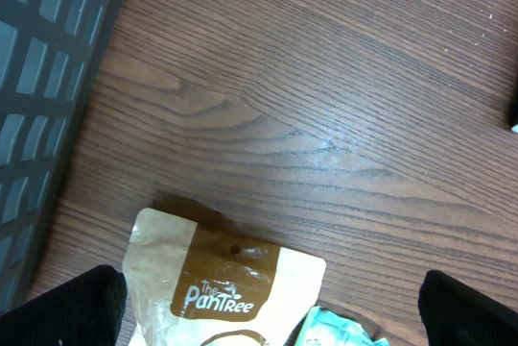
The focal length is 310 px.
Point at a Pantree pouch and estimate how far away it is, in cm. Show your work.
Location: (223, 287)
Endpoints: (123, 269), (300, 320)
Size in the image = sqrt((300 - 123)**2 + (320 - 269)**2) = 184 px
Actual size ~ 14.3 cm
Depth = focal length * actual size / size in the image = 310 * 14.3 / 184 = 24.1 cm
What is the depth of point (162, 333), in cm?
21.9
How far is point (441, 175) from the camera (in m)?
0.263
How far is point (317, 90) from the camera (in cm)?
25.0
